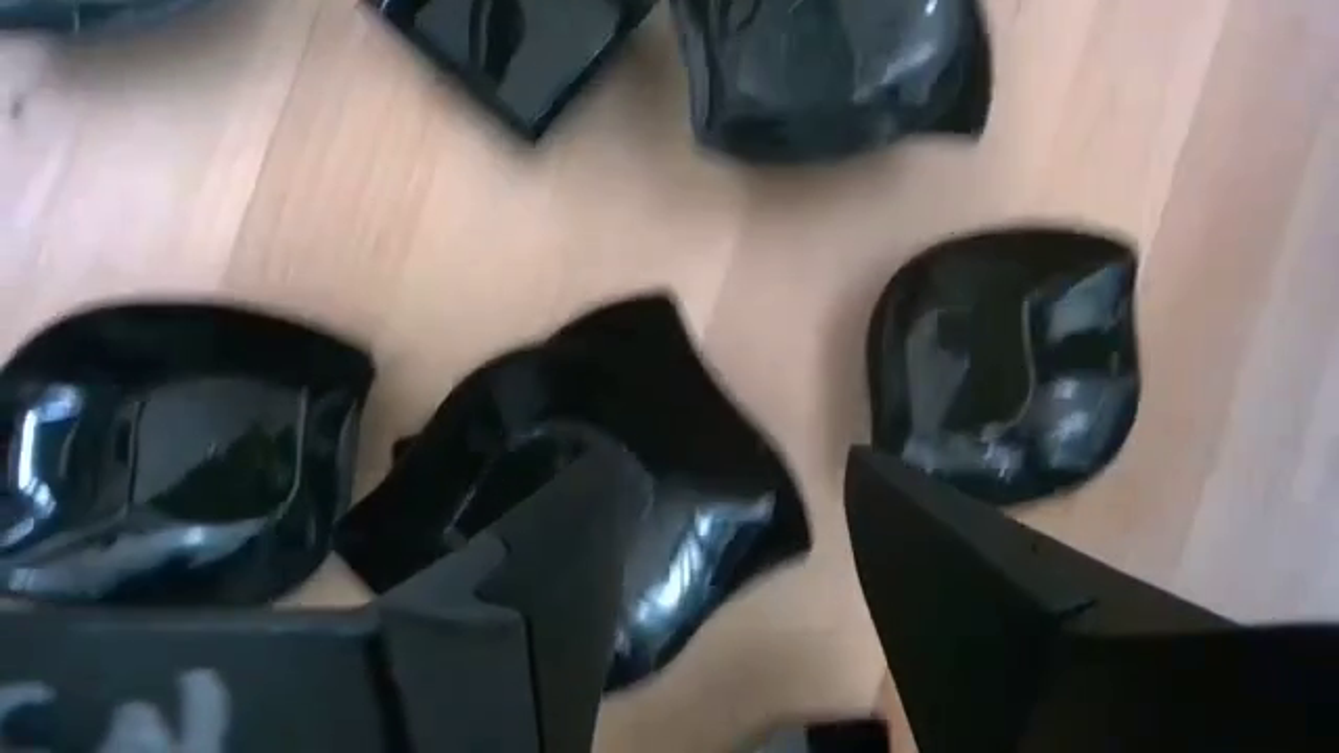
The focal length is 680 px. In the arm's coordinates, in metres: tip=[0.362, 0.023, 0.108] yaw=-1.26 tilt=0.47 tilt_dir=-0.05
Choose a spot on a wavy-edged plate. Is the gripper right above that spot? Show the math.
Wavy-edged plate: at (674, 436)
Going straight down, the gripper lands at: (657, 469)
Offset right in the picture ≈ 0.005 m
Offset up in the picture ≈ 0.009 m
Picture right, in the arm's axes = (cos(yaw), sin(yaw)) = (cos(-1.26), sin(-1.26)) = (0.306, -0.952)
Picture up, in the arm's axes = (-sin(yaw), cos(yaw)) = (0.952, 0.306)
Move = offset right × picture right + offset up × picture up = 0.005 × (0.306, -0.952) + 0.009 × (0.952, 0.306) = (0.010, -0.002) m
Goal = tip + move = (0.362, 0.023) + (0.010, -0.002) = (0.372, 0.021) m
Distance to move = √(0.010² + (-0.002)²) = 0.010 m
Lined up (within 0.02 m)? 0.010 < 0.02, so yes
